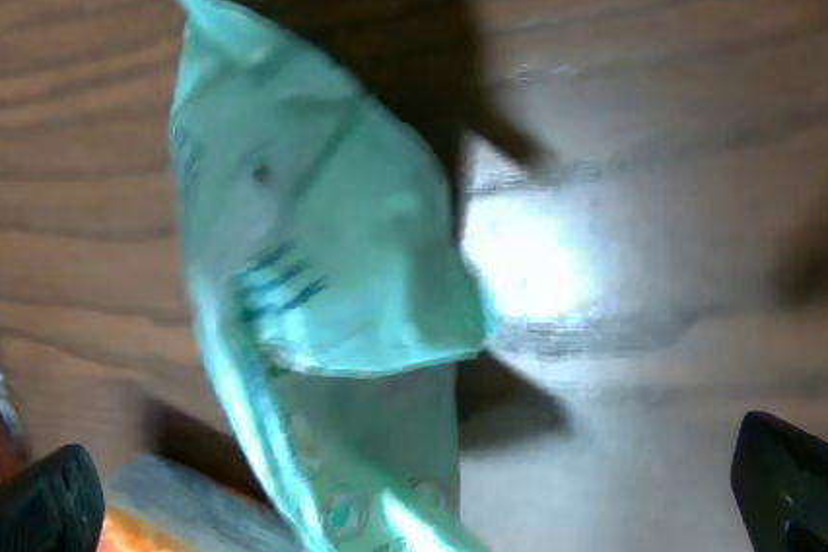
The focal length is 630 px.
If the hand keeps moving straight where it points, how far until the fingertips are level with the pale green packet located at (331, 286)? (in m)
Answer: 0.006 metres
Which direction and how far sideways to align the fingertips with the pale green packet located at (331, 286)? (in m)
Answer: 0.009 metres left
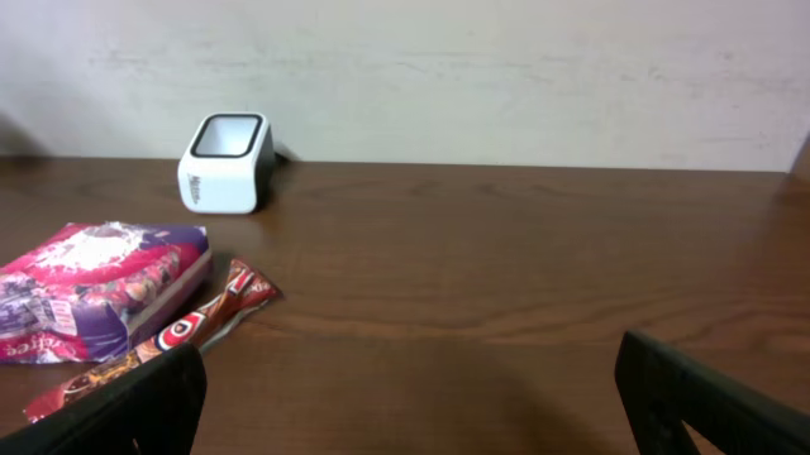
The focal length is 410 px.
If the hand keeps moving straight where it points, how far until the fingertips are level with the red snack packet located at (204, 326)? (in m)
Answer: 0.167 metres
Which direction and how far sideways to align the fingertips with the purple-red packet located at (94, 290)? (in m)
Answer: 0.204 metres left
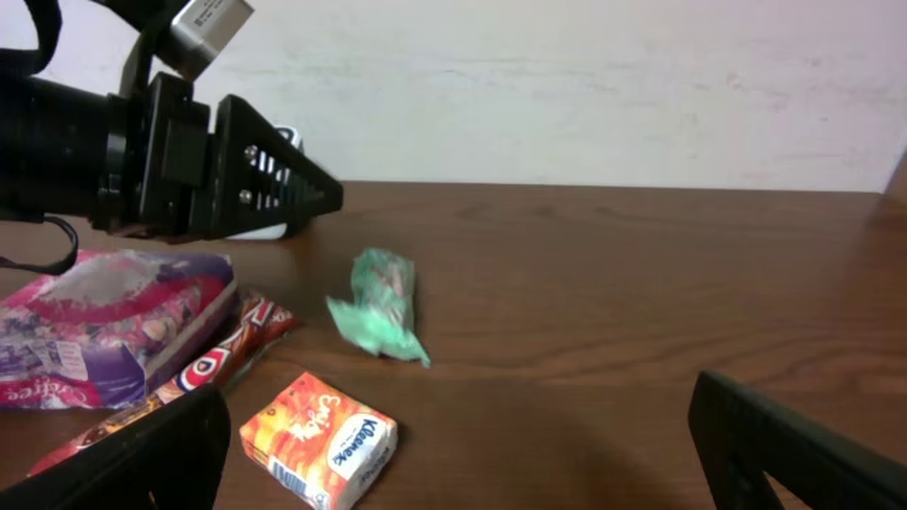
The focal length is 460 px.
If the hand keeps moving straight where it points, how far until the fingertips are level with the purple-red packet located at (108, 325)? (in m)
Answer: 0.155 metres
Which direction and how far sideways to align the fingertips with the red snack packet located at (265, 319)? (in m)
Answer: 0.133 metres left
